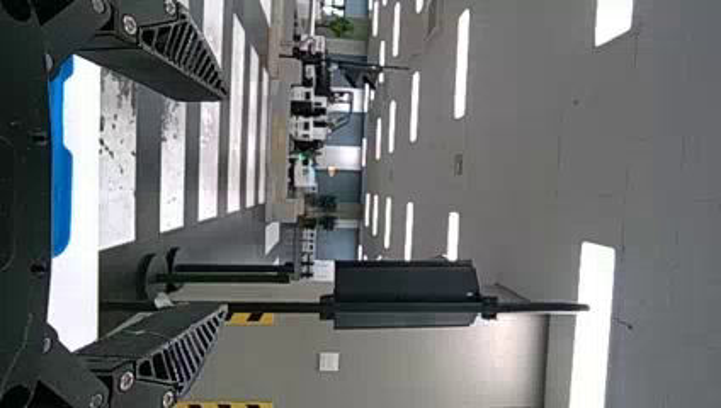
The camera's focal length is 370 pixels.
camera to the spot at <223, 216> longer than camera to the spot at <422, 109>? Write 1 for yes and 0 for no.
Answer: 0
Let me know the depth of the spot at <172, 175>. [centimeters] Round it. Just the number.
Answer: 256
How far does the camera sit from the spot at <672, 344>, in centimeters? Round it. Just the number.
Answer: 160
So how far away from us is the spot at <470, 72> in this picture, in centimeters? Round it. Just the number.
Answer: 398
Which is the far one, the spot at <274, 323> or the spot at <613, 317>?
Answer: spot at <274, 323>
